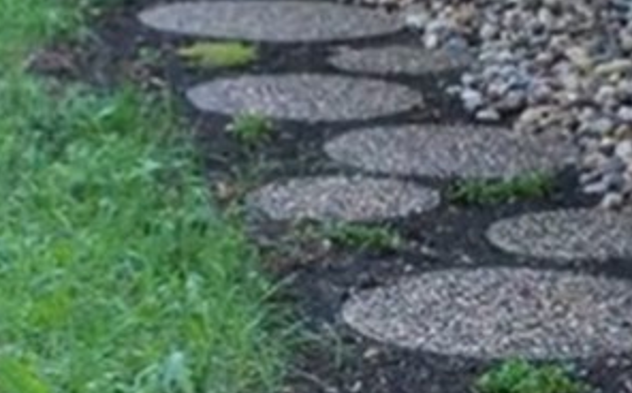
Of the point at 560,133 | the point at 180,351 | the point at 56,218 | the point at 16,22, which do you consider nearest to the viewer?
the point at 180,351

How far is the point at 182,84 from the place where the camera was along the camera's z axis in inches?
156

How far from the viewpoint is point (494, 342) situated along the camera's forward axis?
253 centimetres

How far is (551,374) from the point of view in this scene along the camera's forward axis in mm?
2387

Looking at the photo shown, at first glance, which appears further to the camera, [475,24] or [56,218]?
[475,24]

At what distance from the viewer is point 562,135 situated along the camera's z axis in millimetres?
3634

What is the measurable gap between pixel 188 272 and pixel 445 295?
0.34m

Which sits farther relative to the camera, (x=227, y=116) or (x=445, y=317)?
(x=227, y=116)

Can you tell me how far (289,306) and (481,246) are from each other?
391 millimetres

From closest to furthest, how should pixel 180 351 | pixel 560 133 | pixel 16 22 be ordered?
pixel 180 351, pixel 560 133, pixel 16 22

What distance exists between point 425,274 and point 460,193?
399mm

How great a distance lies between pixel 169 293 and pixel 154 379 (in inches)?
13.5

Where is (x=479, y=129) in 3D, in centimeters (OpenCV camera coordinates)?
(29, -12, 367)

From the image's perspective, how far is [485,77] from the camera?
159 inches

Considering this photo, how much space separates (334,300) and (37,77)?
1393 millimetres

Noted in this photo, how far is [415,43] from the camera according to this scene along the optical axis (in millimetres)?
4432

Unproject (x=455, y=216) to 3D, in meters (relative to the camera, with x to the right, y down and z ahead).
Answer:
(0.21, 0.03, 3.10)

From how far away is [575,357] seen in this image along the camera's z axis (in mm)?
2479

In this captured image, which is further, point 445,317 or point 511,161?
point 511,161

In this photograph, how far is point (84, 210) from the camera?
3.03 m

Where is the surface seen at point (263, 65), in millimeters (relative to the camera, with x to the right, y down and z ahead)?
(-104, -261, 4148)

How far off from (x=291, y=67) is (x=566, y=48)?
22.9 inches

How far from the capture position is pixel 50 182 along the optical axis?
3.15 m
